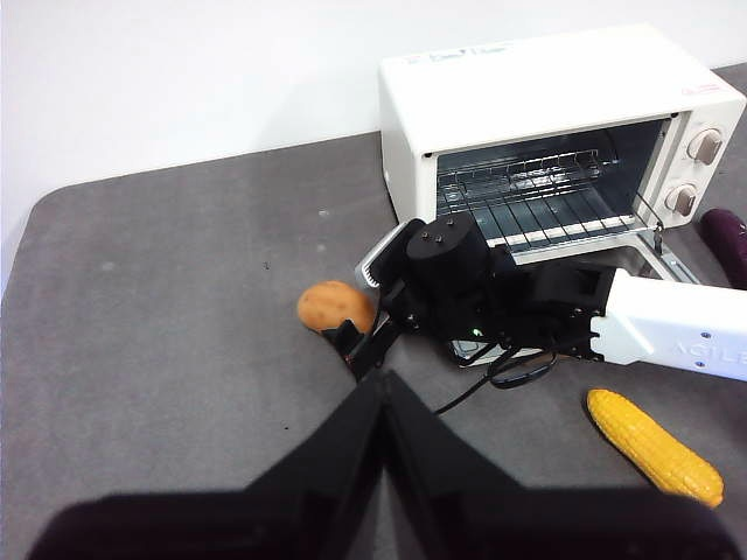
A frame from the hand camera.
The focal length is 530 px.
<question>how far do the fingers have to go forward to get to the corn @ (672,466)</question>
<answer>269 mm</answer>
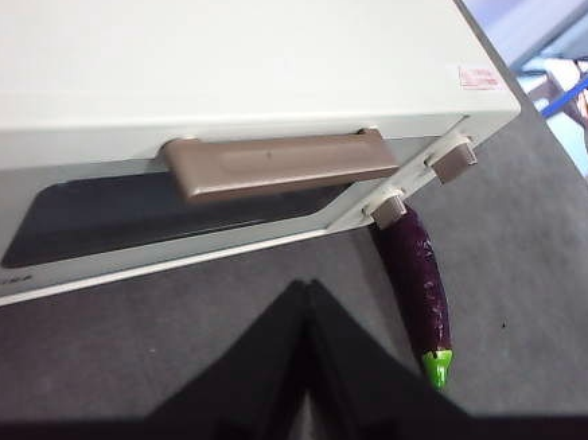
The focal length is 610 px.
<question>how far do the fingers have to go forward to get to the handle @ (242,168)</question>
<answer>145 mm</answer>
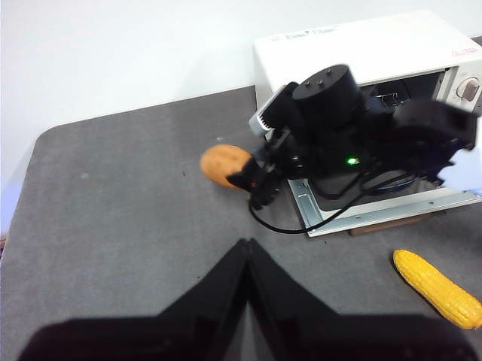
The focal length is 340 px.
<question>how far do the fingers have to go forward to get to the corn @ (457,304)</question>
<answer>255 mm</answer>
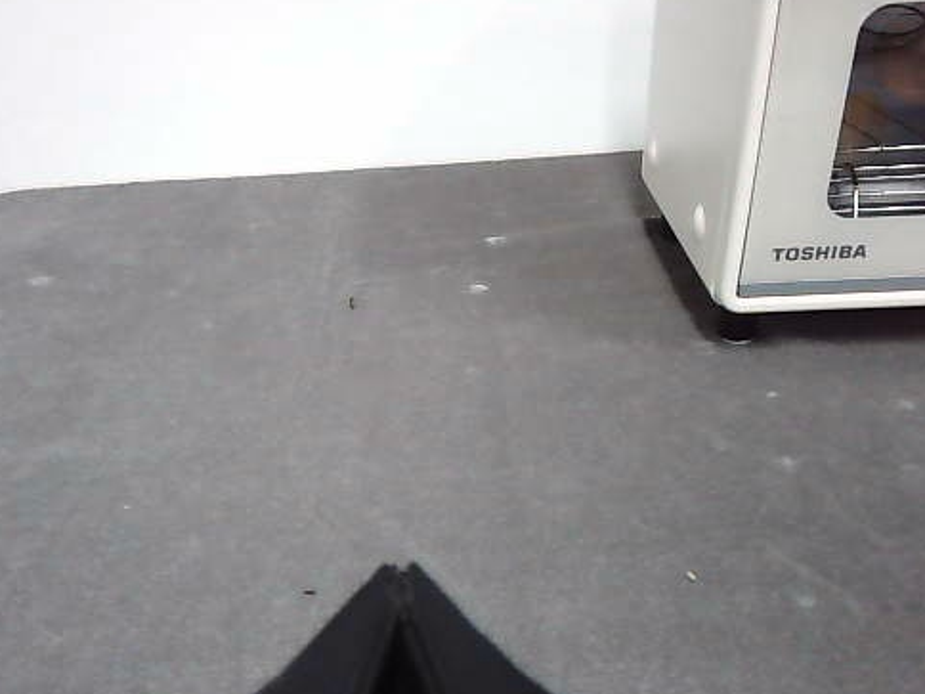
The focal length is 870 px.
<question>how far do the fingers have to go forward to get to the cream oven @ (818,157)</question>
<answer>281 mm</answer>
